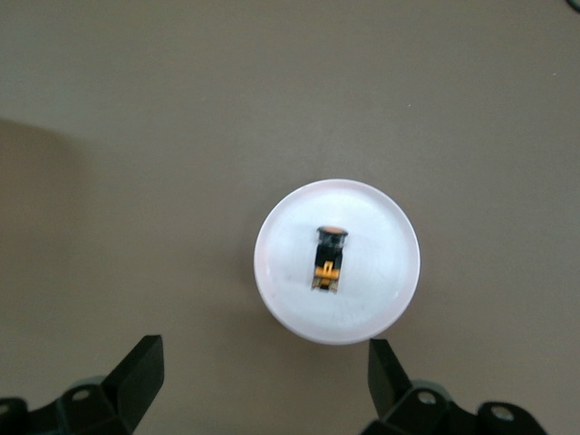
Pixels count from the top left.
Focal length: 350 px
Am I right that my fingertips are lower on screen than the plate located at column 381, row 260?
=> yep
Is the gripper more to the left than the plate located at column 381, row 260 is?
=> yep
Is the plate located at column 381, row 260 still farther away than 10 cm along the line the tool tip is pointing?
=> yep
